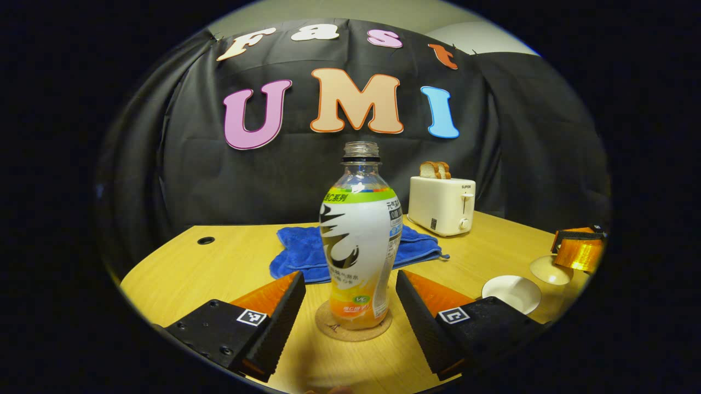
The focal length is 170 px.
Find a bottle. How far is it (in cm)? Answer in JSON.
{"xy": [358, 241], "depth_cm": 10.0}
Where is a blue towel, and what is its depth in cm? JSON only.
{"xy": [298, 254], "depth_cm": 28.8}
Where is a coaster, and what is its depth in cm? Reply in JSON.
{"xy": [353, 326], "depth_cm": 12.8}
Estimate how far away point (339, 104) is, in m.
0.550
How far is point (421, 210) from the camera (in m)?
0.478
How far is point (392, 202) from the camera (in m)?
0.107
